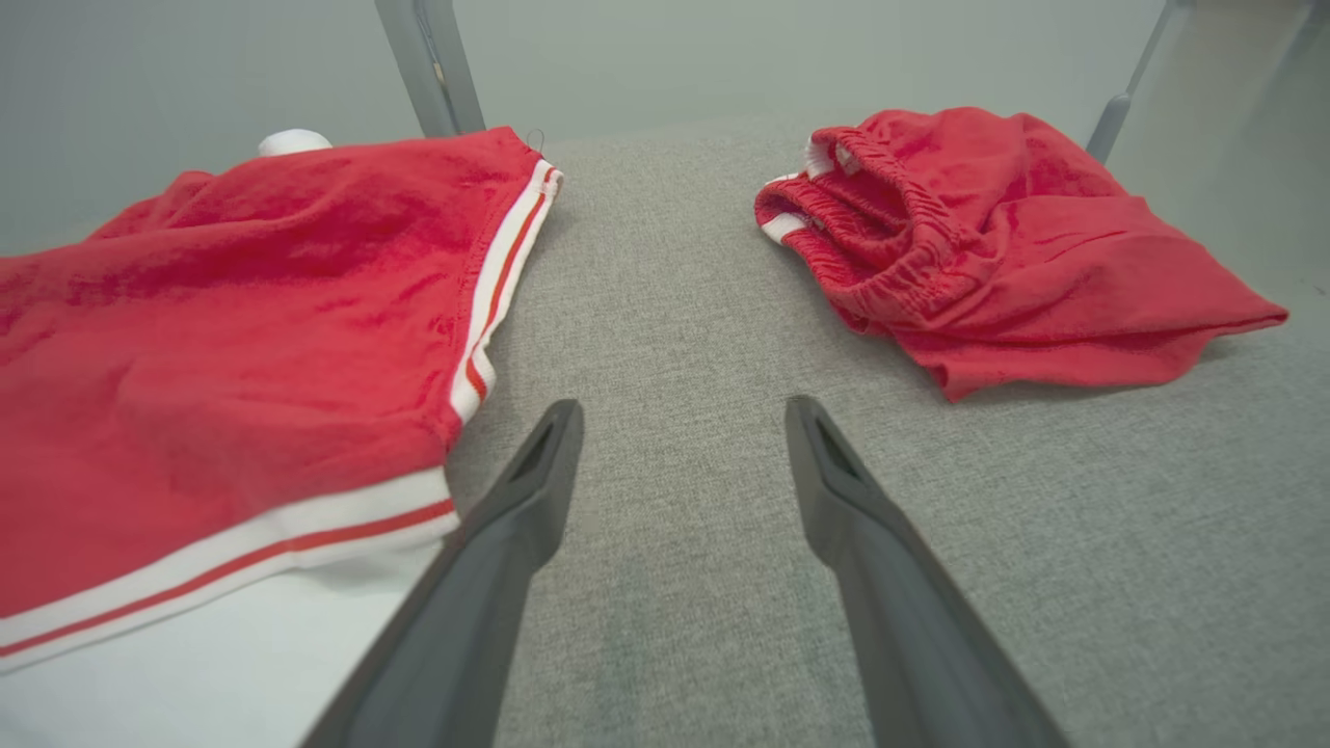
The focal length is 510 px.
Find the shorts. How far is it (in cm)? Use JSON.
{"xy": [996, 250], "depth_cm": 17.2}
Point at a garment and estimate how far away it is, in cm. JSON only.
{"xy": [209, 344], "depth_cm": 19.6}
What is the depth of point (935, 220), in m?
0.167
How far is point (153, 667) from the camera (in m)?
0.126
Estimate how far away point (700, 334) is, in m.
0.203
